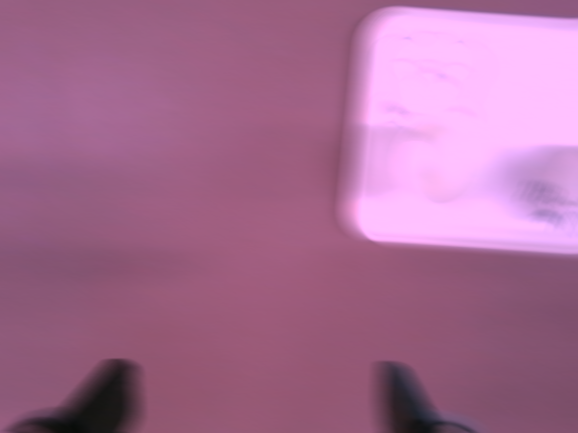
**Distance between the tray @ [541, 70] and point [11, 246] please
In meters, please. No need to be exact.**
0.57

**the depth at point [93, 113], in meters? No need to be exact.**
0.42

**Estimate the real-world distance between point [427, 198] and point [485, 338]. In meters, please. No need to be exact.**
0.20

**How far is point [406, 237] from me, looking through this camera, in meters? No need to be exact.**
0.43

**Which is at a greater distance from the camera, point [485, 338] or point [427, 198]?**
point [485, 338]

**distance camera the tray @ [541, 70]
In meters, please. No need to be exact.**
0.41

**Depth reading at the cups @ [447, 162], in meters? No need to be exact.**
0.41

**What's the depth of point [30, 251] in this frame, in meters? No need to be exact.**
0.44

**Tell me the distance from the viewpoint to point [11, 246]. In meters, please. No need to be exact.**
0.44

